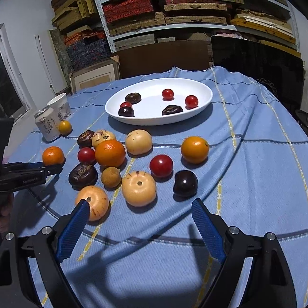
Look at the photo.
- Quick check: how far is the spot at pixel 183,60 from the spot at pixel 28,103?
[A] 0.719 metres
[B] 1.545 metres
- B
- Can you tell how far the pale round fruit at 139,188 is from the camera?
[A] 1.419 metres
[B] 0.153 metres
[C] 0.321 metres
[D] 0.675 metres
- B
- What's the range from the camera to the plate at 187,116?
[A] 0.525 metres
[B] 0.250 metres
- B
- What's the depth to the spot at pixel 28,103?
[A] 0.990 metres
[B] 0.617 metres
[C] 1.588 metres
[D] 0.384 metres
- A
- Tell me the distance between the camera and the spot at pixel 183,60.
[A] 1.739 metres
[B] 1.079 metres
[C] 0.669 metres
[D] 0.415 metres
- B
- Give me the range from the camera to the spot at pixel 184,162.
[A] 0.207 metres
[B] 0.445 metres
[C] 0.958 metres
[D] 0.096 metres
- A
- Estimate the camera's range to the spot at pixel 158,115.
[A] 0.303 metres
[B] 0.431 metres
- A
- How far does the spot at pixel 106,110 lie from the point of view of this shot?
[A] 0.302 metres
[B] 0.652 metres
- A
